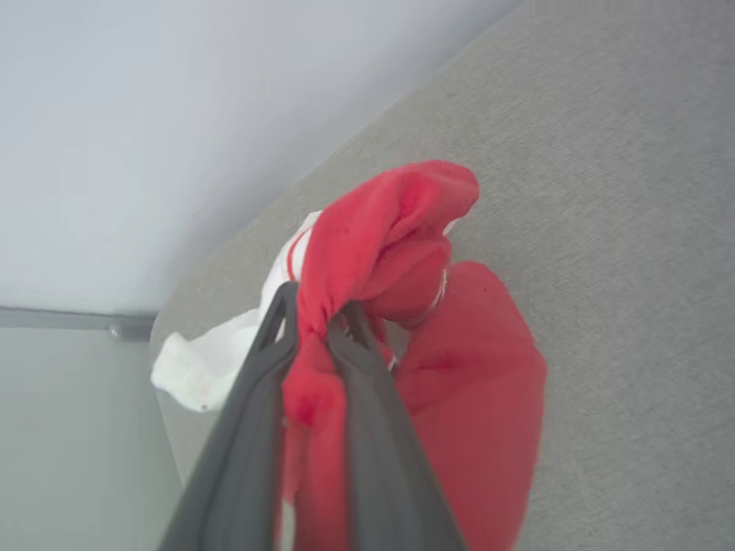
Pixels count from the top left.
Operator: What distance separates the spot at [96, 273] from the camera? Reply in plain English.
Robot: Depth: 55 centimetres.
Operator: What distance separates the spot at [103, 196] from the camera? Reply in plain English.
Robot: Depth: 45 centimetres.
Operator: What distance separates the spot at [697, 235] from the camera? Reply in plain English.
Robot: Depth: 28 centimetres.
